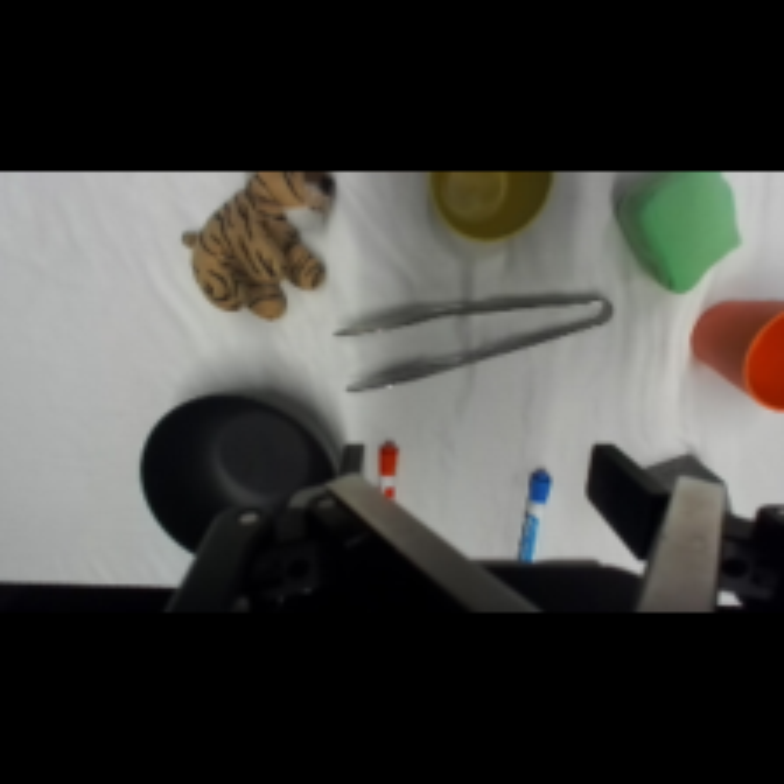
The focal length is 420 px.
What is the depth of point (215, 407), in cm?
38.2
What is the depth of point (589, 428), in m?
0.403
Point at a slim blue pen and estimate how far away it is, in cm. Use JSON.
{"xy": [537, 509], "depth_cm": 41.9}
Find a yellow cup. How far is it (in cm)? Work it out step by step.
Pixel: (488, 197)
Endpoints: (435, 206), (544, 206)
Size in the image = 544 − 435 = 109 px
Physical size ≈ 8.3 cm
Depth = focal length × physical size / size in the image = 420 × 8.3 / 109 = 32.0 cm
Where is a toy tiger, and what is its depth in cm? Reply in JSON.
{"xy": [257, 243], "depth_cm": 29.6}
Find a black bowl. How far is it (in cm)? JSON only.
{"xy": [229, 460], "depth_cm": 42.7}
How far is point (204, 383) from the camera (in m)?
0.405
